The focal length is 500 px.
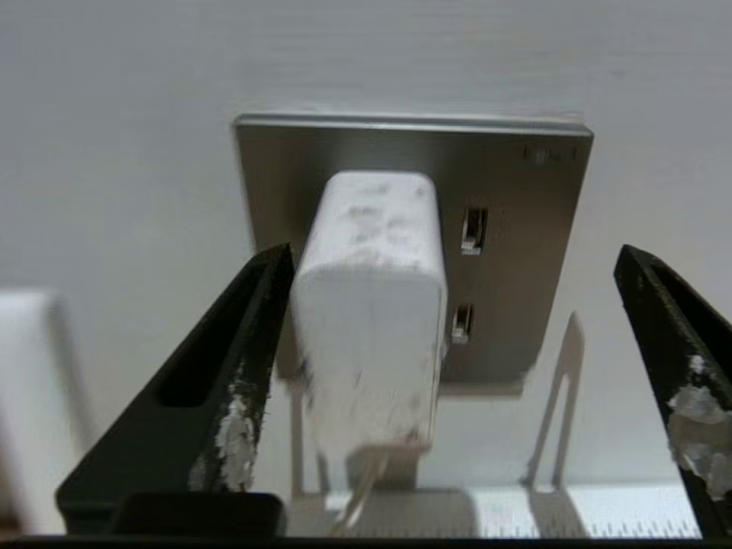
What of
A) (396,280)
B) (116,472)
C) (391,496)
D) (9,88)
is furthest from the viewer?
(391,496)

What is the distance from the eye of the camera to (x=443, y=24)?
0.376 feet

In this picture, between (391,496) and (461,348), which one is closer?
(461,348)

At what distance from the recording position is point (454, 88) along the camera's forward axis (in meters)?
0.122

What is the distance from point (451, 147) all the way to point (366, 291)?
0.047 m

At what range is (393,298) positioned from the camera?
0.316 ft

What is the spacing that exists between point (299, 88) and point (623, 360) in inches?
5.40

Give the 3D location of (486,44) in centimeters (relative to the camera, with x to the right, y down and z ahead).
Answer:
(2.9, -5.5, 11.6)

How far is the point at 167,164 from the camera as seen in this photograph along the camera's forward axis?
0.466 feet

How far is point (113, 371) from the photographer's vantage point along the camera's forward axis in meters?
0.191

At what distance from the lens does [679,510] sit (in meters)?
0.192

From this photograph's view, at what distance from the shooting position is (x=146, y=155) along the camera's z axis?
0.464 feet

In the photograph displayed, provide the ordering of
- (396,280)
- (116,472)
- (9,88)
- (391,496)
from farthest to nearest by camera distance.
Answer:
(391,496) > (9,88) > (396,280) > (116,472)

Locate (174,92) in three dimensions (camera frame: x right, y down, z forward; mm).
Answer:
(-48, -46, 131)

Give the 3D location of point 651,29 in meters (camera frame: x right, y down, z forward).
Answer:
(0.067, -0.058, 0.110)

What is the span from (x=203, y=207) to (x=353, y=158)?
5.1 cm

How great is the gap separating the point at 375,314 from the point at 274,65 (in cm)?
6.9

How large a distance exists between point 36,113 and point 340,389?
0.358 ft

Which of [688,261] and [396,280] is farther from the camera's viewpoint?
[688,261]

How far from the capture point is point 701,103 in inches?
4.63

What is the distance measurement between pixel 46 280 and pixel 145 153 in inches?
2.45

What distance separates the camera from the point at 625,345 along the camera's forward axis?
0.532 ft

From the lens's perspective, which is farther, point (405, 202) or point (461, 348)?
point (461, 348)
